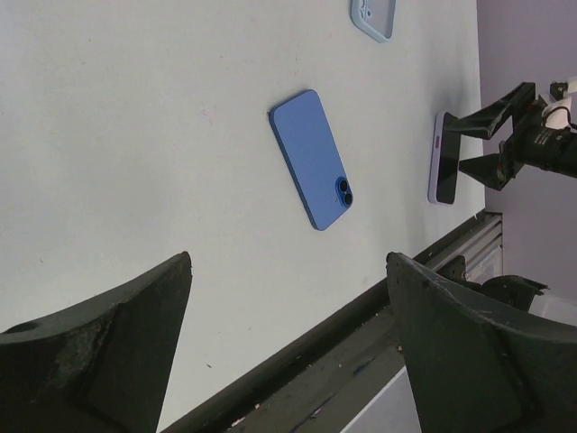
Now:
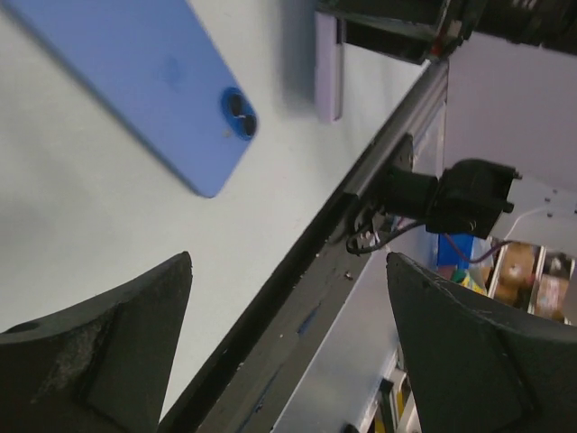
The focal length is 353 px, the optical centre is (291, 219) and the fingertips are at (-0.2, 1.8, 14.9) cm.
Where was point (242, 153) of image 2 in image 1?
[341, 213]
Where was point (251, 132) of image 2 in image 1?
[348, 203]
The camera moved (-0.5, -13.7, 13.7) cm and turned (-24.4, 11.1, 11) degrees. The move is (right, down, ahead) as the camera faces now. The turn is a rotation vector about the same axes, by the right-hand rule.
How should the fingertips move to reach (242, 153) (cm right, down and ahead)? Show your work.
In image 1: (341, 213)
Lens distortion: small
With the camera's turn undone = (341, 213) rotated by (24.4, -11.1, -11) degrees = (255, 49)
Shift in y = 49 - 153 = -104 px
Pixels from centre = 49 - 219 = -170 px
Depth = (focal length * move down - pixels from centre * move ahead) / shift = (353 * (-13.7) - (-170) * 13.7) / (-104) = (-4836.1 - (-2329)) / (-104) = -2507.1 / (-104) = 24.1 cm
Right of the camera = (x - centre x) * depth / focal length = (242 - 291) * 24.1 / 353 = -3.3 cm
Down from the camera = (y - centre y) * depth / focal length = (153 - 219) * 24.1 / 353 = -4.5 cm
Offset = (right, down, depth) - fingertips = (-3.3, -4.5, 24.1) - (-0.2, 1.8, 14.9) = (-3.1, -6.3, 9.2) cm
Between the fingers? no
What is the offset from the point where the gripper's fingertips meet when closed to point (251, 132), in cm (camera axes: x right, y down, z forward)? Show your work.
In image 1: (348, 203)
Lens distortion: small
With the camera's turn undone = (348, 203) rotated by (24.4, -11.1, -11) degrees = (261, 35)
Shift in y = 35 - 132 = -97 px
Pixels from centre = 35 - 219 = -184 px
Depth = (focal length * move down - pixels from centre * move ahead) / shift = (353 * (-13.7) - (-184) * 13.7) / (-97) = (-4836.1 - (-2520.8)) / (-97) = -2315.3 / (-97) = 23.9 cm
Right of the camera = (x - centre x) * depth / focal length = (251 - 291) * 23.9 / 353 = -2.7 cm
Down from the camera = (y - centre y) * depth / focal length = (132 - 219) * 23.9 / 353 = -5.9 cm
Offset = (right, down, depth) - fingertips = (-2.7, -5.9, 23.9) - (-0.2, 1.8, 14.9) = (-2.5, -7.7, 9.0) cm
Between the fingers? no
